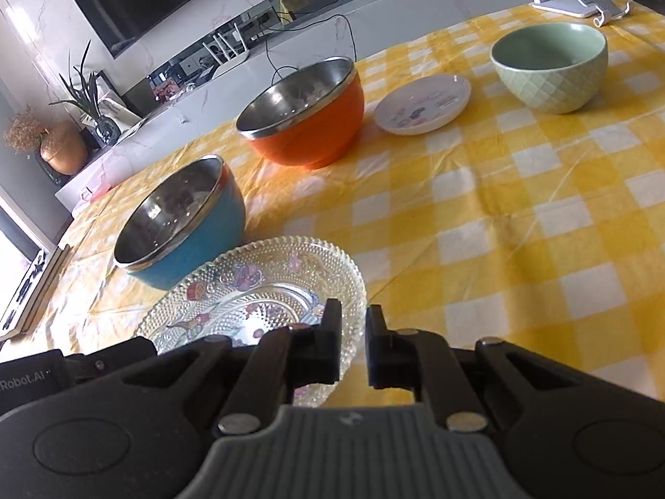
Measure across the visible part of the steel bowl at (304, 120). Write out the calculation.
Real size ≈ 10.6 cm
Opposite edges: (259, 153), (360, 85)
Size in the image = √((360 - 259)² + (153 - 85)²) = 122 px
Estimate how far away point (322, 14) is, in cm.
148.5
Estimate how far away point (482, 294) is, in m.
0.194
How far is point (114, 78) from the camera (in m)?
1.768
